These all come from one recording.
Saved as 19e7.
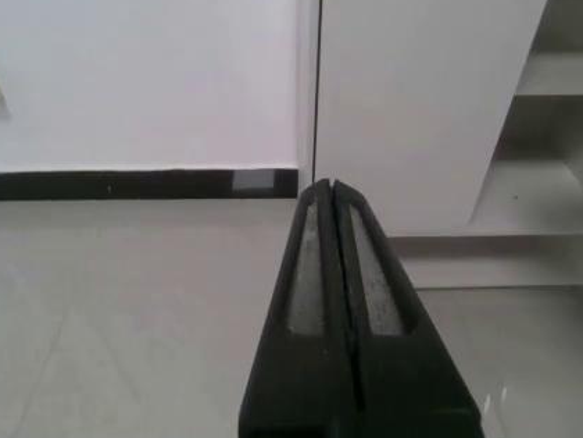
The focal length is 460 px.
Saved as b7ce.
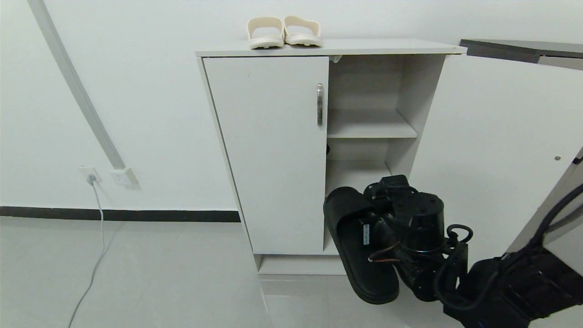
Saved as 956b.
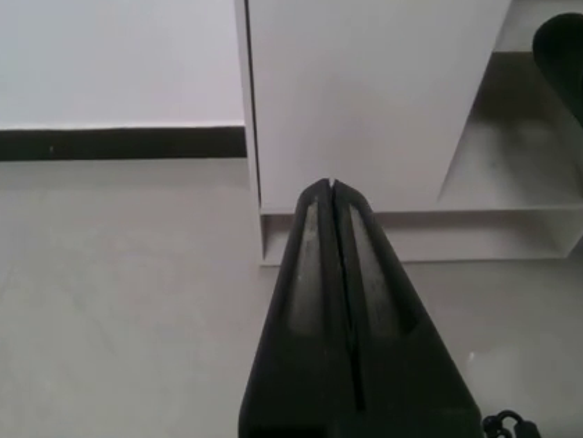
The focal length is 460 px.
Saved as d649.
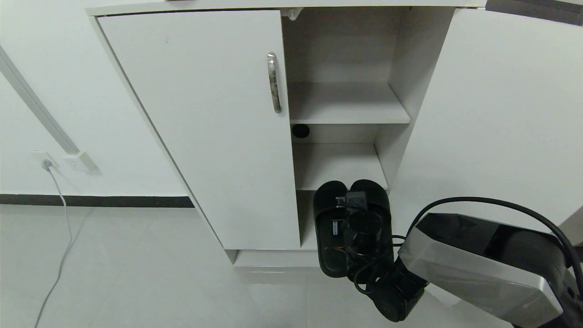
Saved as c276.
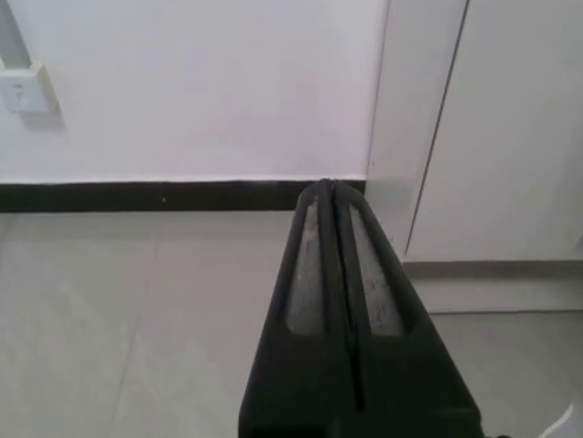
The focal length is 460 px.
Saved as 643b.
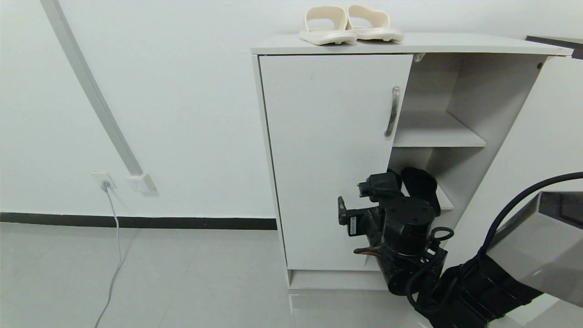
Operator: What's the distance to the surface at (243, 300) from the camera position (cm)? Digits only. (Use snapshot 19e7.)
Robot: 70.5
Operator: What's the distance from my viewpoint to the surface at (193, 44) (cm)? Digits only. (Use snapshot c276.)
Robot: 62.6
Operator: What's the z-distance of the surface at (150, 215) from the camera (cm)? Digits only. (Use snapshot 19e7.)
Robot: 82.3
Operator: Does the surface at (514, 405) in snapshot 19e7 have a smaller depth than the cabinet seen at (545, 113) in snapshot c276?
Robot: no
